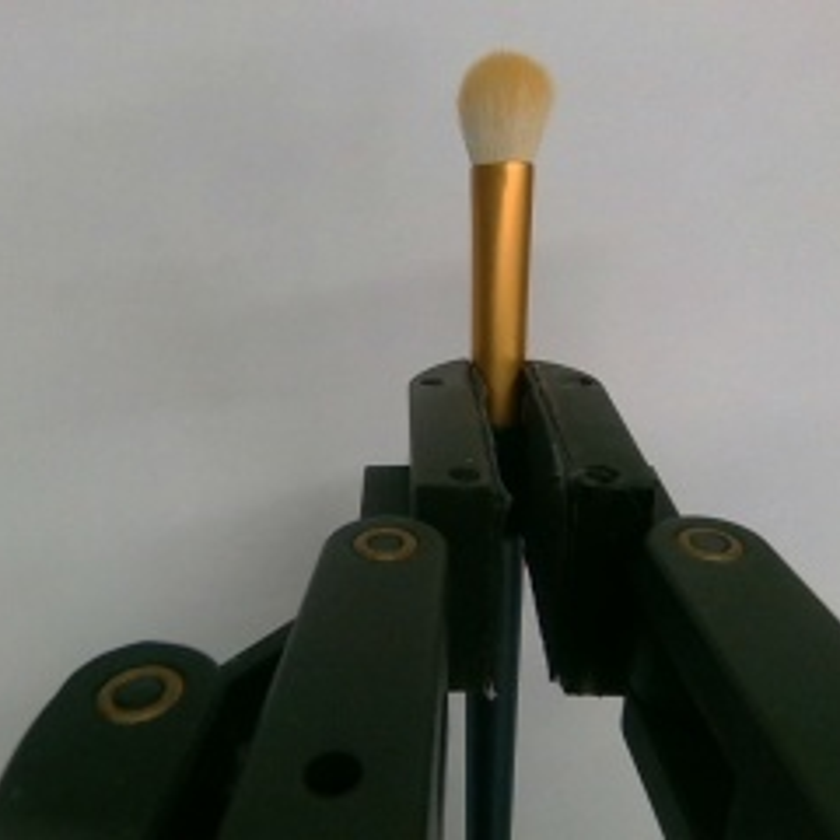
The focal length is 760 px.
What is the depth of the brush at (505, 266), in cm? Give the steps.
True size ≈ 5.1 cm
Opposite edges: (505, 54), (505, 425)
Size in pixels = 425 - 54 = 371 px
Distance from the camera = focal length · true size / size in pixels = 760 · 5.1 / 371 = 10.4 cm
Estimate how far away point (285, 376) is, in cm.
14.6
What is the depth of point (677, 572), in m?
0.069
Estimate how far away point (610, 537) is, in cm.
8.0
